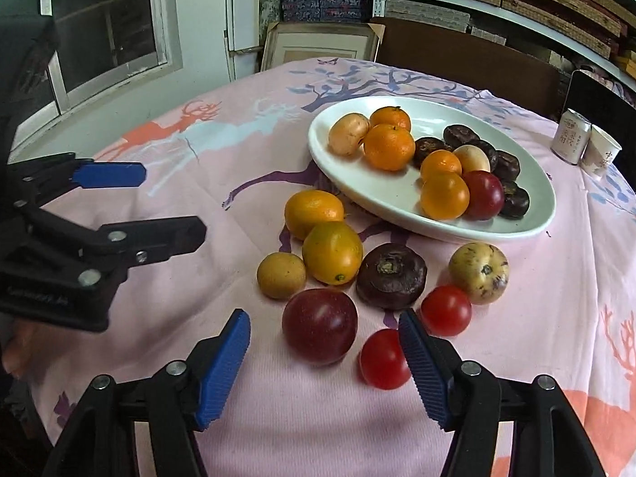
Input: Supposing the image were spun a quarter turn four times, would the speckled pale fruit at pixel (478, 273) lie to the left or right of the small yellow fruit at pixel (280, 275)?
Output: right
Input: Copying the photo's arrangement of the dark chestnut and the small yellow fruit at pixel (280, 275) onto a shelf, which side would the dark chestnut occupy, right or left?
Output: right
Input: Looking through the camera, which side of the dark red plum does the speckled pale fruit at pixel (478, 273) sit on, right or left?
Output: right
